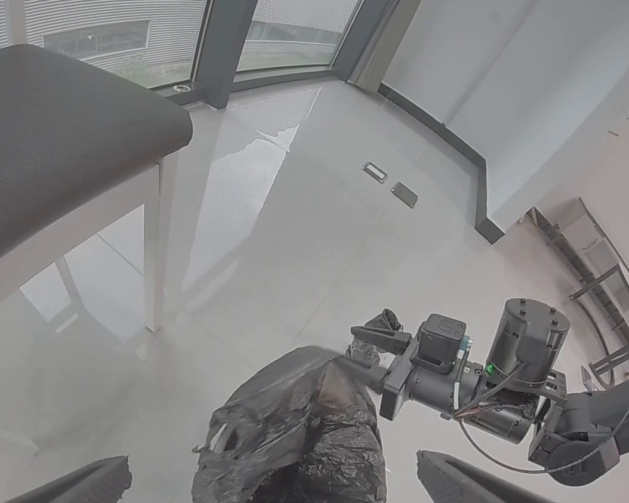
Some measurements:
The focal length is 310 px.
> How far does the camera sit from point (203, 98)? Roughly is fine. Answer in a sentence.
The estimated depth of point (203, 98) from the camera is 123 cm.
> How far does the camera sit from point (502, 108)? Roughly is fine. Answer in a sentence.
The estimated depth of point (502, 108) from the camera is 226 cm.
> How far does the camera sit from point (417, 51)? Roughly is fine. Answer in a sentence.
The estimated depth of point (417, 51) from the camera is 229 cm.
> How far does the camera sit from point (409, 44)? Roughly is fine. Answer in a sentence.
The estimated depth of point (409, 44) from the camera is 229 cm.
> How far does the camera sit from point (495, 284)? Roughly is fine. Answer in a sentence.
The estimated depth of point (495, 284) from the camera is 135 cm.
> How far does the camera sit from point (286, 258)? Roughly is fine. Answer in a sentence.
The estimated depth of point (286, 258) from the camera is 85 cm.
